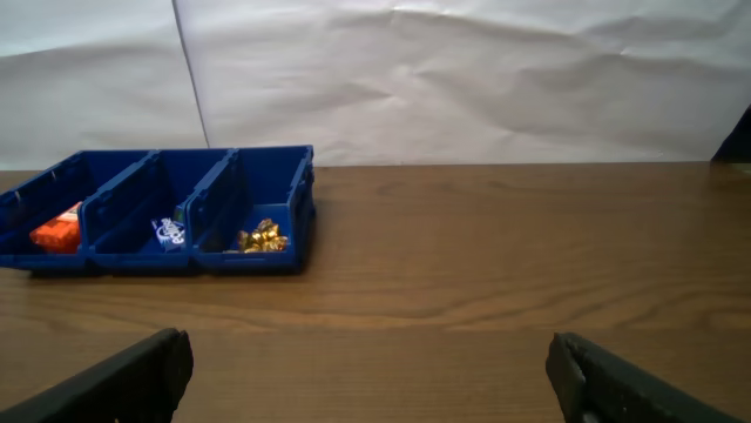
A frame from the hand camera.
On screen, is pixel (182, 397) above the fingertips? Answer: No.
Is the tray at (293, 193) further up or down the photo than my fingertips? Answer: In the photo, the tray at (293, 193) appears further up.
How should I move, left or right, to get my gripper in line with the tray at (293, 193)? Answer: Confirmed: left.
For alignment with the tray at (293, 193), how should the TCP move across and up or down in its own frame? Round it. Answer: You'd move 3 in to the left and 3 in down.
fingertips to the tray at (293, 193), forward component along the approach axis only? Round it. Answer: Approximately 10 in.
